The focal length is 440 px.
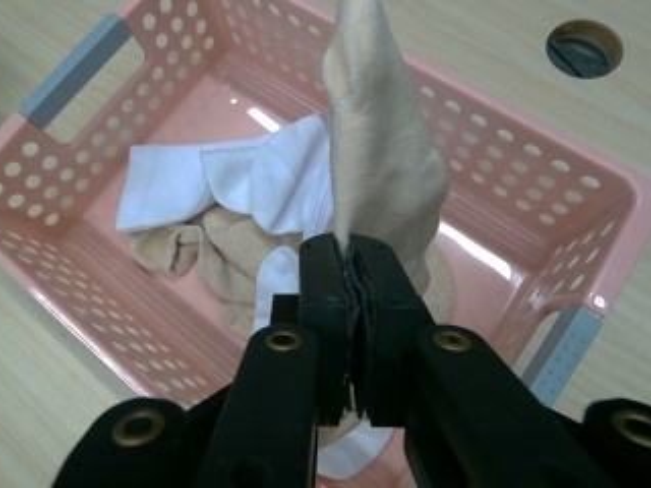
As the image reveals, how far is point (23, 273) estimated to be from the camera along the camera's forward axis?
0.685 feet

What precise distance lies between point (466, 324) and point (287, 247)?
0.116m

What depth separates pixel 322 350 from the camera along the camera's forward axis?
8.1 centimetres

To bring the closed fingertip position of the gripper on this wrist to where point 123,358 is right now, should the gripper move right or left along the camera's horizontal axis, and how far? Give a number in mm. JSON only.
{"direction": "left", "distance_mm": 97}

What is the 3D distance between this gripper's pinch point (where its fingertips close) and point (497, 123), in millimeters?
152

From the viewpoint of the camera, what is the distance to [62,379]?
10.79 inches

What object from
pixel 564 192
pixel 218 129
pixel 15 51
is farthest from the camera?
pixel 15 51

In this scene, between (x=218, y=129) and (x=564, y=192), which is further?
(x=218, y=129)

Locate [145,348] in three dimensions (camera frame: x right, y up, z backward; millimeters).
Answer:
(-96, -56, -230)

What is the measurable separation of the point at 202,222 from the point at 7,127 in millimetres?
119

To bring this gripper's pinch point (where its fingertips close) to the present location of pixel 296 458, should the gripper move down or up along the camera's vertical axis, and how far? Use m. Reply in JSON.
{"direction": "down", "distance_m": 0.018}

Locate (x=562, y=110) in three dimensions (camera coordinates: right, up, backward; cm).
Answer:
(15.9, 9.0, -30.4)

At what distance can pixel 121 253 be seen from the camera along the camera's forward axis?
29.3 centimetres

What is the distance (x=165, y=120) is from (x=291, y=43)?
0.111 meters

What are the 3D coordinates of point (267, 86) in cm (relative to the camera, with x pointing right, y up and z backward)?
(-4.3, 11.5, -32.1)

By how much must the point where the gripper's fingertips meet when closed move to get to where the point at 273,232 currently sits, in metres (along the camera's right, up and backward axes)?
(-0.033, 0.013, -0.145)

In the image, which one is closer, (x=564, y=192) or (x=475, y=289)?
(x=564, y=192)

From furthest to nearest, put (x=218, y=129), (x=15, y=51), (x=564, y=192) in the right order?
(x=15, y=51), (x=218, y=129), (x=564, y=192)

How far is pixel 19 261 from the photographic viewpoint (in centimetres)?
21.9

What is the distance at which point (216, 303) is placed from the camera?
279mm

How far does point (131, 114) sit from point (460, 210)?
0.741 feet

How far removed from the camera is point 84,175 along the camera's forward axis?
0.285m

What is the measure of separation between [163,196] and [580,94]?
288 millimetres

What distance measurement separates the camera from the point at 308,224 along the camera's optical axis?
0.260 m

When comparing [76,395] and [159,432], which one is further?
[76,395]

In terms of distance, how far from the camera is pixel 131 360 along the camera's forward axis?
0.203 meters

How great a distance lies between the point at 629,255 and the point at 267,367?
0.187 m
